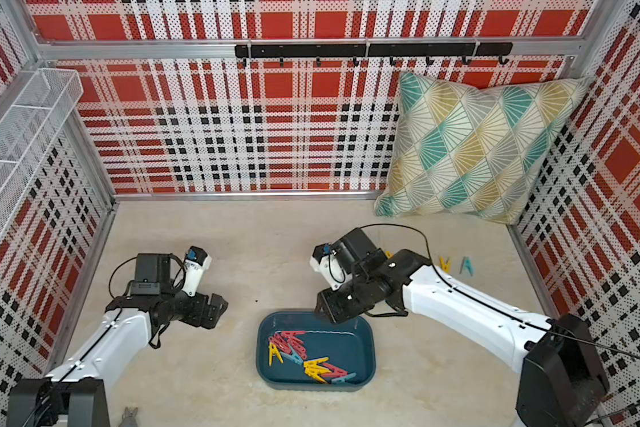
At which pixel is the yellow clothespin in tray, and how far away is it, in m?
(314, 368), 0.897 m
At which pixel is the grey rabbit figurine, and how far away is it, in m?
(128, 423), 0.814 m
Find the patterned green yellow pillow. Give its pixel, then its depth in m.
(461, 152), 0.965 m
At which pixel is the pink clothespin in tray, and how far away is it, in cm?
(287, 341), 93.6 cm
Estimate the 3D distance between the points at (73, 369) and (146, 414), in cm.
42.5
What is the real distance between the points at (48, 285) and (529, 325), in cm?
98.7
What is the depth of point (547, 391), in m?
0.447
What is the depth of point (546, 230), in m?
1.096
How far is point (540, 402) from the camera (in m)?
0.463
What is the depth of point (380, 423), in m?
0.841
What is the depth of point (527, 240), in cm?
118.5
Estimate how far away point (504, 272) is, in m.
1.068
